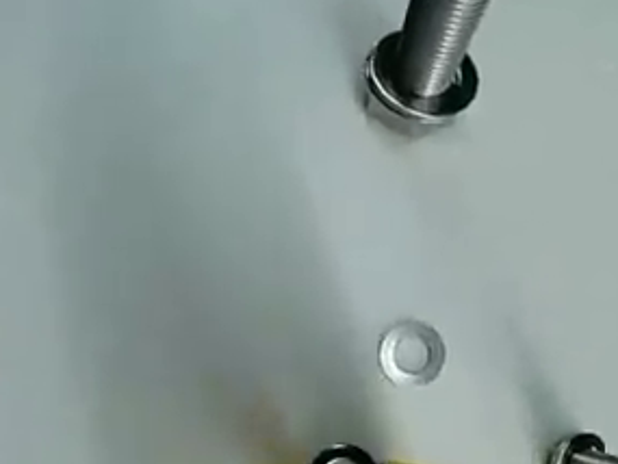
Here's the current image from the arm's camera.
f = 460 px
[INFO] measured distance the surface at column 280, row 181 to the surface at column 348, row 252: 0.031 metres
[INFO] lens-to-surface at column 291, row 300 distance: 0.134 metres
[INFO] camera depth of the surface at column 497, row 172: 0.146 metres
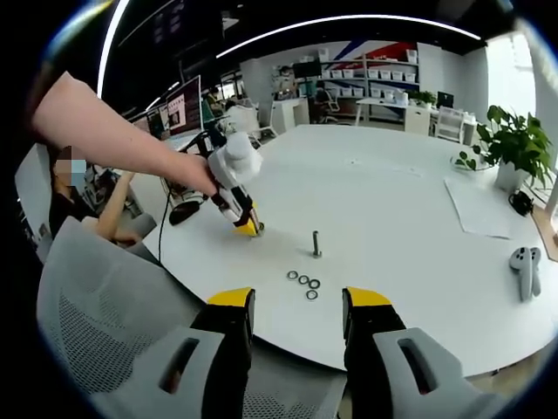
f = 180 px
[INFO] measured distance the surface at column 371, row 78 to the surface at column 359, row 273: 5.972 metres
[INFO] lens-to-surface at column 253, row 63 distance: 4.611 metres
[INFO] camera depth of the surface at column 318, row 57: 4.455 metres
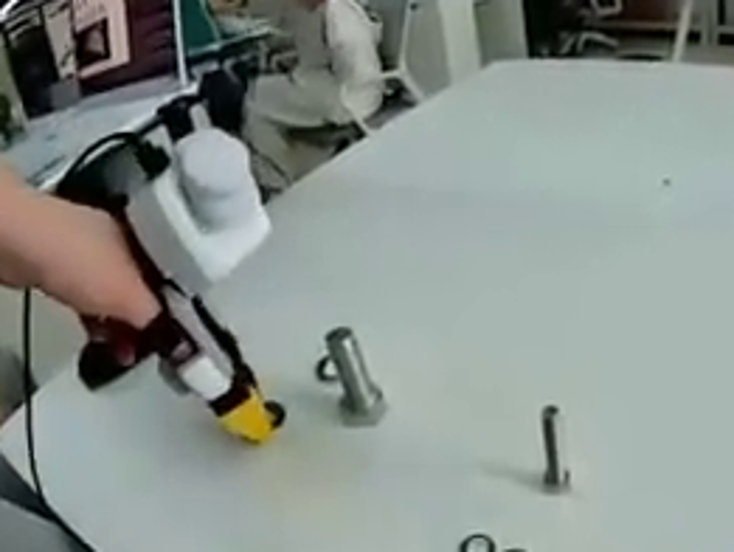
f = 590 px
[INFO] measured distance the surface at column 442, row 373 to the surface at column 442, row 60: 3.653 metres
[INFO] lens-to-surface at column 203, row 519 distance: 0.355 metres
[INFO] camera depth of the surface at column 381, row 468: 0.358 metres
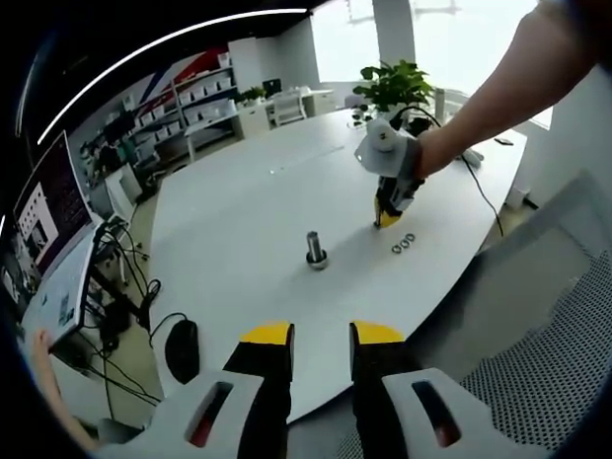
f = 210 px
[INFO] measured distance the surface at column 177, row 84 to the surface at column 262, row 94: 3.139 metres
[INFO] lens-to-surface at column 151, row 133 distance: 3.888 metres
[INFO] camera depth of the surface at column 323, row 356: 0.241 metres
